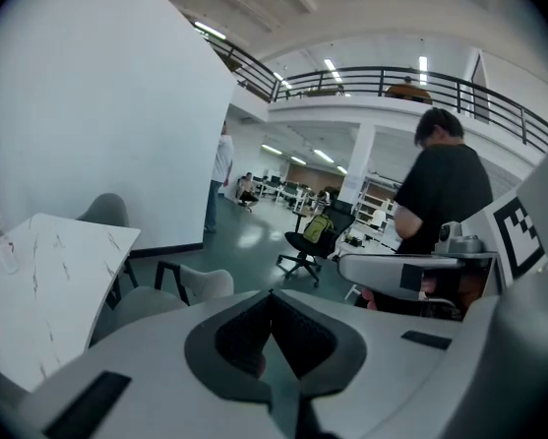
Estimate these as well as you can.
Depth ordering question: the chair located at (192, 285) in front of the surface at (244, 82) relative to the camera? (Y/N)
Y

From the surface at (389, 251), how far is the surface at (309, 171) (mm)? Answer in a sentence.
distance from the surface at (389, 251) to the surface at (309, 171) is roughly 4511 millimeters

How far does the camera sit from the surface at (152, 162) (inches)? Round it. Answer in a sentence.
Seen from the camera, the surface at (152, 162) lies at a depth of 41 inches.

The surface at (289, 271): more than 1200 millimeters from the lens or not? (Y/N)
Y

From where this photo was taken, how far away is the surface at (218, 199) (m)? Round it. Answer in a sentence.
The surface at (218, 199) is at a depth of 4.26 meters.

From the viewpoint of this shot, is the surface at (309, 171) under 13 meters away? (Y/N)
Y

